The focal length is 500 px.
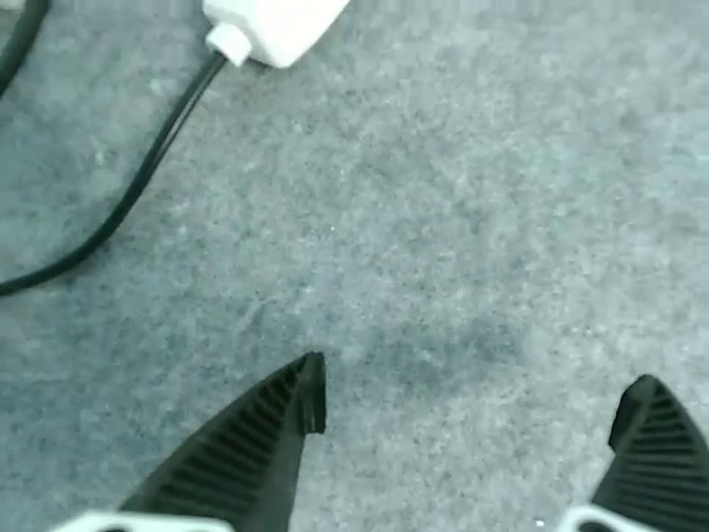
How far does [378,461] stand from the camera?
0.462 feet

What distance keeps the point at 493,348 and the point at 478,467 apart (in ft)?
0.110

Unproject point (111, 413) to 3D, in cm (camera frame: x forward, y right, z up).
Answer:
(13.9, -7.1, -4.1)

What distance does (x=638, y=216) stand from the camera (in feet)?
0.486

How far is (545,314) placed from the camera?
5.64 inches

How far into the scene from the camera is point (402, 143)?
0.490ft

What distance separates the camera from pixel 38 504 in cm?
13.7

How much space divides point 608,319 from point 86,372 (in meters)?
0.149

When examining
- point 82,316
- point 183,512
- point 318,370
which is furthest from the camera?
point 82,316

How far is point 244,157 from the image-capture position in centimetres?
14.7

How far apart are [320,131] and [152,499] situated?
106mm

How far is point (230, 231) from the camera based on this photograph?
14.4cm

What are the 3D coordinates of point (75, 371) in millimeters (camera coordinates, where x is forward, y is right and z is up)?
(140, -81, -29)

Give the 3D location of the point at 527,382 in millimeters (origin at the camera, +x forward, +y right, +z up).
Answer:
(142, 46, -33)

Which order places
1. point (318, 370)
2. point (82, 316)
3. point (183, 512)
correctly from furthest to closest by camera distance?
1. point (82, 316)
2. point (318, 370)
3. point (183, 512)

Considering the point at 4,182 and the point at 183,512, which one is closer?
the point at 183,512

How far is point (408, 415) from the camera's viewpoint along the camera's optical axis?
142 mm

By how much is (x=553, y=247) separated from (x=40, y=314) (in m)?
0.148

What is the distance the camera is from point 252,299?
142mm

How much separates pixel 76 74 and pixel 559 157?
14.6cm

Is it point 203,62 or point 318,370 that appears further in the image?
point 203,62

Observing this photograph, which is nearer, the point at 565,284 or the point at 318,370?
the point at 318,370

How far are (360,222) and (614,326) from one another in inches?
3.11
